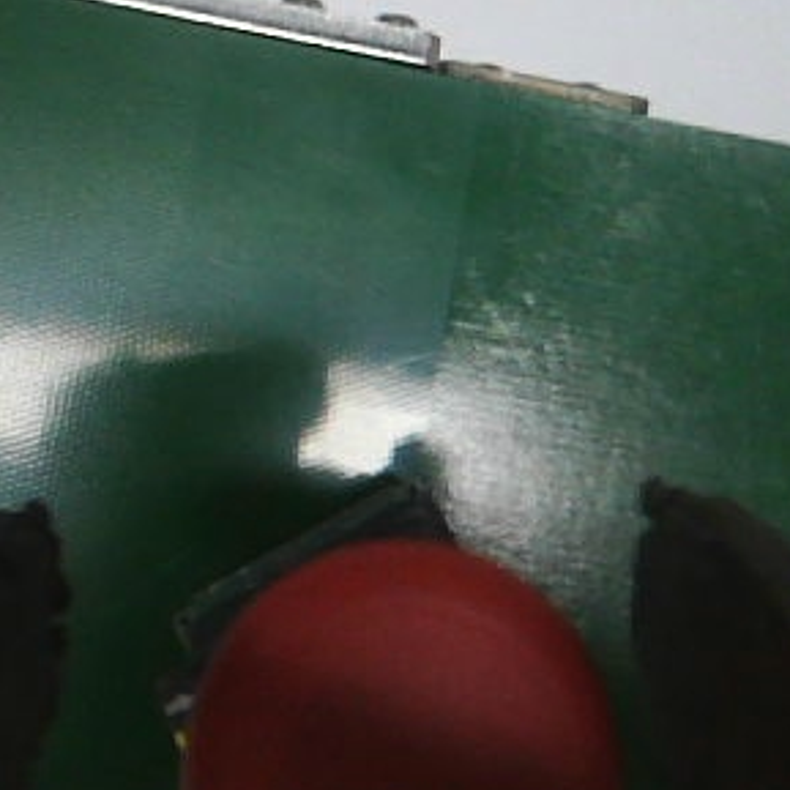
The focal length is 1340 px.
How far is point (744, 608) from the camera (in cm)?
10.2
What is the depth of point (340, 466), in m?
0.194
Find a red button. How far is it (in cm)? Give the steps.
Location: (408, 788)
Edge pixels: (187, 770), (619, 770)
Apparent size = 619 - 187 = 432 px
True size ≈ 3.9 cm
Distance = focal length × true size / apparent size = 1340 × 3.9 / 432 = 12.1 cm
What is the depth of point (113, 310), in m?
0.193
